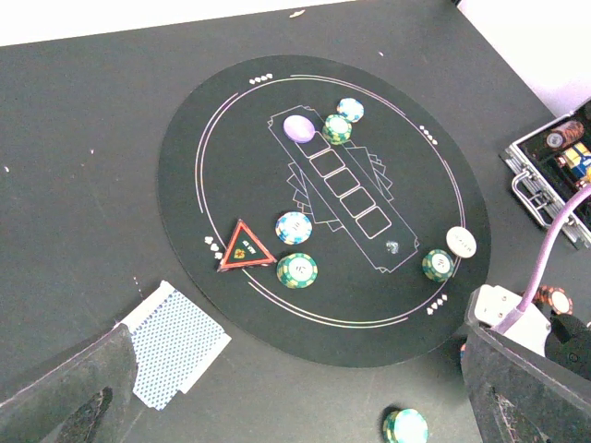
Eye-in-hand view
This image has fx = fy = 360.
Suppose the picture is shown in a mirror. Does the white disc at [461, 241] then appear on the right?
no
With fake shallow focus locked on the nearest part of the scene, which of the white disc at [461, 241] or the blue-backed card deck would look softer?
the white disc
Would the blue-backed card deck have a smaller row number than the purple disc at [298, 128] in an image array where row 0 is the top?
no
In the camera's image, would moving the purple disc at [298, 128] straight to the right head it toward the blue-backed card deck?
no
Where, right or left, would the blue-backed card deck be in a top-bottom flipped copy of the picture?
left
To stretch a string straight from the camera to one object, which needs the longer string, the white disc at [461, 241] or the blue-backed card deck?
the white disc
